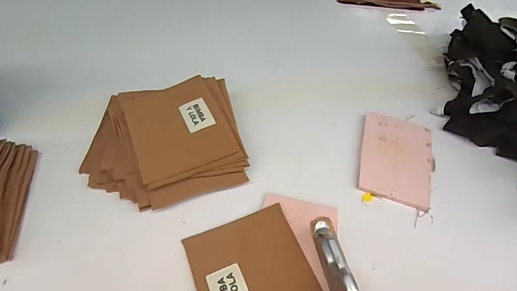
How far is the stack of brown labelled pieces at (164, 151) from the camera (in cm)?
48.1
